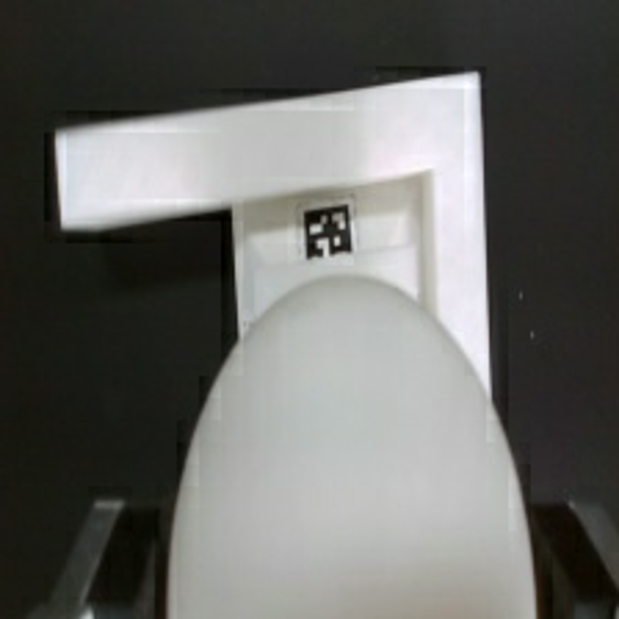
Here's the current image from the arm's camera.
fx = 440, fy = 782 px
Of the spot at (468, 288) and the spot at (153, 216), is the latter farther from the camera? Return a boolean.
True
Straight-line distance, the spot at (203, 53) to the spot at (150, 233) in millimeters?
53 mm.
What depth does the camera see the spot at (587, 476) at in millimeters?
211 mm.
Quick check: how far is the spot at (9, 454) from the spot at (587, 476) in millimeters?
279 mm.
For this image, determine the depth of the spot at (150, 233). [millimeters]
207 mm.
